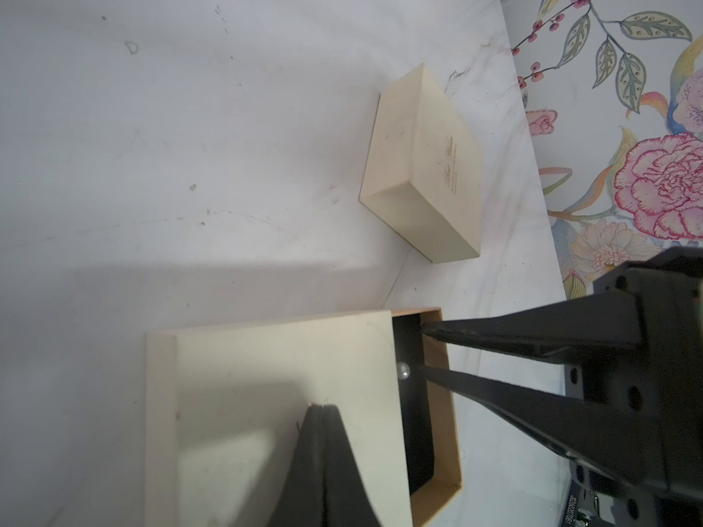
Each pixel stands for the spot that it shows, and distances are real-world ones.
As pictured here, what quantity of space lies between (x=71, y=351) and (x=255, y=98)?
0.394 ft

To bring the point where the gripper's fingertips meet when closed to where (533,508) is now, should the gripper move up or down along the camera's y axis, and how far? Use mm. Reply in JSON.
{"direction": "down", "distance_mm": 180}

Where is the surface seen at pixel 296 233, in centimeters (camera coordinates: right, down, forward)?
(-2.8, -1.4, 14.4)

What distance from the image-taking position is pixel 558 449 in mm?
122

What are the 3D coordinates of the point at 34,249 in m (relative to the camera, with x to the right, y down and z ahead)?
(-0.091, -0.004, 0.075)

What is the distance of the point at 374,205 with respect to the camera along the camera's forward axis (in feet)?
0.599

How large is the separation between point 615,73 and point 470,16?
11.91 inches

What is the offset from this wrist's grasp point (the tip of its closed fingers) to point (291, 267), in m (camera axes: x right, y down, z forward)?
(-0.020, -0.047, 0.044)

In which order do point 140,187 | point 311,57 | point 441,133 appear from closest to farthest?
point 140,187
point 311,57
point 441,133

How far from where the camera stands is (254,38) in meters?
0.142

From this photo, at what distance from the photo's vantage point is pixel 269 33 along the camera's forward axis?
14.9cm

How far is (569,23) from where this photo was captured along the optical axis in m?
0.551

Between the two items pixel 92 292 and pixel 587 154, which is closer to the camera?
pixel 92 292

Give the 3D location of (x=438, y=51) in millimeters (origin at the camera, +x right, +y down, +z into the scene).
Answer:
(88, -204, 309)

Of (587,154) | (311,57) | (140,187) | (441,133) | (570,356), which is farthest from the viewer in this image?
(587,154)

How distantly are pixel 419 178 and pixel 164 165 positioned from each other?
124 mm

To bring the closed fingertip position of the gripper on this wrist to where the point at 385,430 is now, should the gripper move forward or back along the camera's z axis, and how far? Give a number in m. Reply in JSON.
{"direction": "forward", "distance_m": 0.018}

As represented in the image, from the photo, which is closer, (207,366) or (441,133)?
(207,366)

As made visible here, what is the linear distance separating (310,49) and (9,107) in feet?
0.470

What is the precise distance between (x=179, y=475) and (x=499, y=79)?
565mm

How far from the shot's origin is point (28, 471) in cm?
7.0

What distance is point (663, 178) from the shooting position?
51.4cm

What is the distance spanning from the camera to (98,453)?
0.081 m

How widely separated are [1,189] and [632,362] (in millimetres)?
209

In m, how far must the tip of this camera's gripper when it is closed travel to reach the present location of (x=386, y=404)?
0.031

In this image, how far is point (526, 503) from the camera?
0.306 meters

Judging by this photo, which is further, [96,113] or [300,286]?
[300,286]
